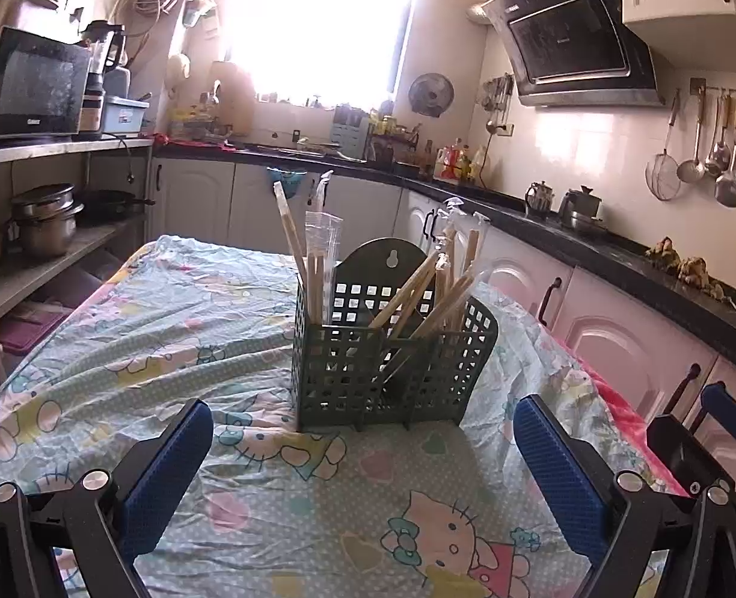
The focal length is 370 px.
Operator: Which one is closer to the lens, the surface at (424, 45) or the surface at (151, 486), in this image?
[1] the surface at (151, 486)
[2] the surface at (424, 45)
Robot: 1
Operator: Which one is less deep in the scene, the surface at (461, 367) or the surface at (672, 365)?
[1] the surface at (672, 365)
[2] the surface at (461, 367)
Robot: 2
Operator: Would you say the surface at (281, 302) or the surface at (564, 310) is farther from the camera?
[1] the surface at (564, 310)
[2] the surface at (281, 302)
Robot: 1
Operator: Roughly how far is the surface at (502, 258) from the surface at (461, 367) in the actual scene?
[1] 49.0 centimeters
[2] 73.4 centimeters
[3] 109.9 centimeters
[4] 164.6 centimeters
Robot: 2
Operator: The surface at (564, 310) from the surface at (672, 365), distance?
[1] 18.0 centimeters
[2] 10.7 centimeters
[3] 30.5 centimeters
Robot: 3
